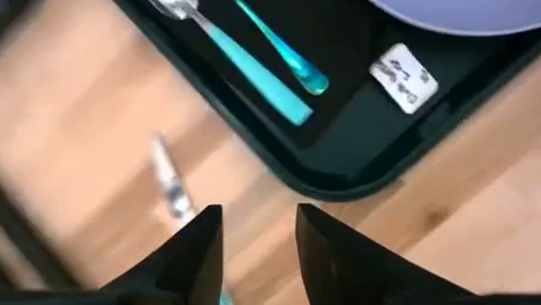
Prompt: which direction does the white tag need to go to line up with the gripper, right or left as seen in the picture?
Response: Left.

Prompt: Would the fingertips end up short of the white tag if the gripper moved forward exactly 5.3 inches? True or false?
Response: True.

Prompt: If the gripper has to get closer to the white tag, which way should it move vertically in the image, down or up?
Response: Up.

